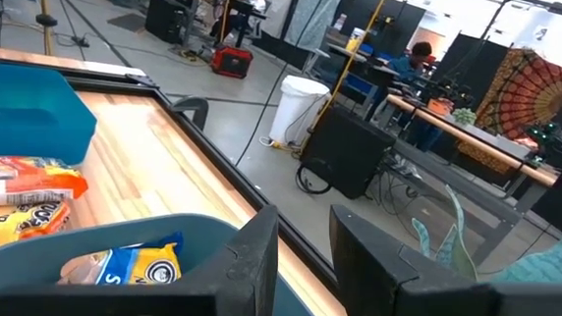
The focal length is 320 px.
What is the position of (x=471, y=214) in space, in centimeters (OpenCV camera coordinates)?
(150.0, 44.6, 250.3)

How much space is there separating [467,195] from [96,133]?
240.4cm

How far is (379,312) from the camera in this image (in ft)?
0.22

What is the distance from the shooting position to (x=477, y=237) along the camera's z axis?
8.394 ft

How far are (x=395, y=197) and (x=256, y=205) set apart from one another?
103.32 inches

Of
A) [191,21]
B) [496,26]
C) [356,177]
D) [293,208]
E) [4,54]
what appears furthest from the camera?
[191,21]

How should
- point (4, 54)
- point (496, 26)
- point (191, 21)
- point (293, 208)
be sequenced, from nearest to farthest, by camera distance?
point (4, 54), point (293, 208), point (496, 26), point (191, 21)

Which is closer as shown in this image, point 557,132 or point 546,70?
point 557,132

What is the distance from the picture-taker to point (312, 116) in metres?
2.90

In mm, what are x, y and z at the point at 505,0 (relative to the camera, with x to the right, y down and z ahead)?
(2371, -1666, 3369)

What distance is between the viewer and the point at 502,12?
3.44 metres

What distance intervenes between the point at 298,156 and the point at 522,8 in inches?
112.12

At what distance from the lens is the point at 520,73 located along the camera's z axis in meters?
3.19

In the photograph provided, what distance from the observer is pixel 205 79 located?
3.86m

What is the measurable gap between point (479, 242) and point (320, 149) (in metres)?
1.47

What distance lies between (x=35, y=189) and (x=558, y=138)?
2.80 m

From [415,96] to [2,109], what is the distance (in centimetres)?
293.6

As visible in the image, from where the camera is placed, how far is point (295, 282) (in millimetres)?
412

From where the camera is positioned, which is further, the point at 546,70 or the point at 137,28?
the point at 137,28

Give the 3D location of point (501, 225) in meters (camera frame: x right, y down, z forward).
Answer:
(1.580, 0.482, 2.269)

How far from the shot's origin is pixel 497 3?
3468 millimetres

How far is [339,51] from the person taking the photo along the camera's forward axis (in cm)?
295.9

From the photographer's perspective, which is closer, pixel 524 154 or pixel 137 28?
pixel 524 154
